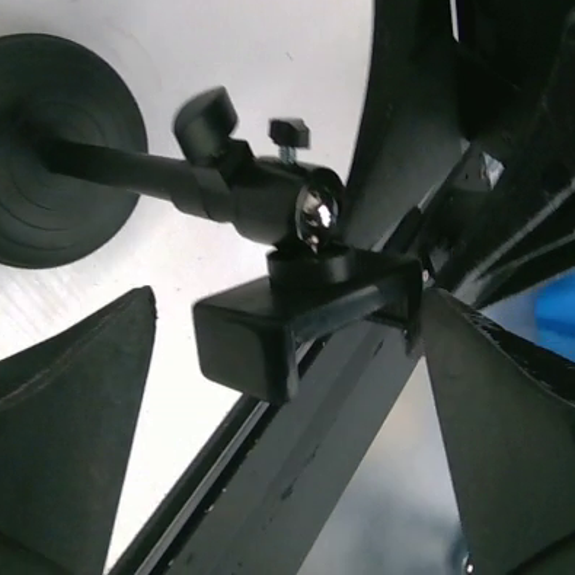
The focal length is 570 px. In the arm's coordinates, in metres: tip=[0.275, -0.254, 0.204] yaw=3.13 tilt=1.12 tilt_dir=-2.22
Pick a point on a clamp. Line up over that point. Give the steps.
Clamp: pixel (296, 315)
Where the gripper would land: (268, 297)
Offset right in the picture ≈ 0.002 m
Offset up in the picture ≈ -0.004 m
Picture right, in the arm's axes = (cos(yaw), sin(yaw)) = (cos(3.13), sin(3.13)) = (-1.000, 0.012)
Picture up, in the arm's axes = (-sin(yaw), cos(yaw)) = (-0.012, -1.000)
Move = offset right × picture right + offset up × picture up = 0.002 × (-1.000, 0.012) + (-0.004) × (-0.012, -1.000) = (-0.002, 0.004) m
New position = tip + move = (0.275, -0.254) + (-0.002, 0.004) = (0.273, -0.250) m
Length of the move = √((-0.002)² + 0.004²) = 0.004 m
Lined up before the move (within 0.02 m)? 0.004 < 0.02, so yes
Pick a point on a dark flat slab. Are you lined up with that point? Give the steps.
Dark flat slab: pixel (261, 497)
Where the gripper would land: (268, 297)
Offset right in the picture ≈ 0.185 m
Offset up in the picture ≈ -0.199 m
Picture right, in the arm's axes = (cos(yaw), sin(yaw)) = (cos(3.13), sin(3.13)) = (-1.000, 0.012)
Picture up, in the arm's axes = (-sin(yaw), cos(yaw)) = (-0.012, -1.000)
Move = offset right × picture right + offset up × picture up = 0.185 × (-1.000, 0.012) + (-0.199) × (-0.012, -1.000) = (-0.183, 0.201) m
New position = tip + move = (0.275, -0.254) + (-0.183, 0.201) = (0.092, -0.053) m
Length of the move = √((-0.183)² + 0.201²) = 0.272 m
Lined up (within 0.02 m)? 0.272 ≥ 0.02, so no
